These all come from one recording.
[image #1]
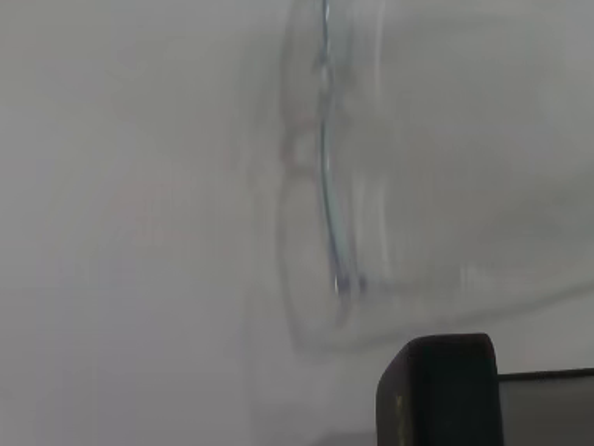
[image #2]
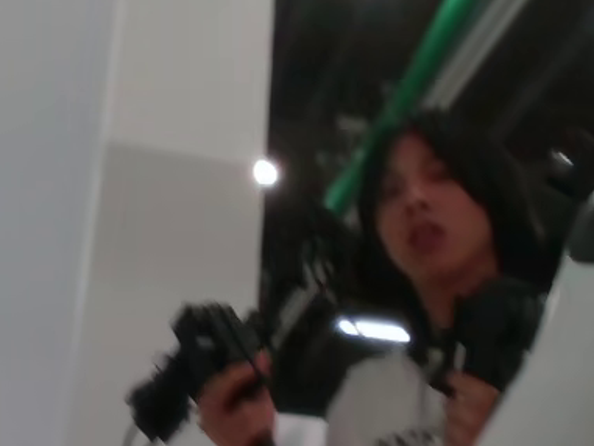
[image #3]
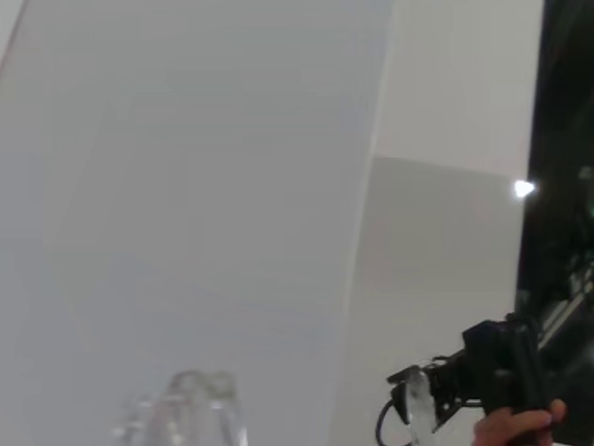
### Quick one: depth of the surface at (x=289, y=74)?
0.997 m

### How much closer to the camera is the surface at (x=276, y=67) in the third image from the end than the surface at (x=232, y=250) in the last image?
0.548 m

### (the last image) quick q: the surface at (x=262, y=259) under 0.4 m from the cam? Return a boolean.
false

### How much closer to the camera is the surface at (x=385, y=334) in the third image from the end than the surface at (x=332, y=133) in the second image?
5.186 m

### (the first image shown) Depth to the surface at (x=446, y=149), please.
0.324 m

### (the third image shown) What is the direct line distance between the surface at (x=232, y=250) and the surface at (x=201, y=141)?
0.124 m

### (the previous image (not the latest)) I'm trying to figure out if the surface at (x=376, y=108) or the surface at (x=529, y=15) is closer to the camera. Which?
the surface at (x=529, y=15)

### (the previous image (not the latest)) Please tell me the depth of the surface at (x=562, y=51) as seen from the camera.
4.184 m

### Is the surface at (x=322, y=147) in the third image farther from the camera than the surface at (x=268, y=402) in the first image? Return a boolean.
true

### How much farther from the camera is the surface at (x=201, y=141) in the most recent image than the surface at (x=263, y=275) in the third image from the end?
0.631 m

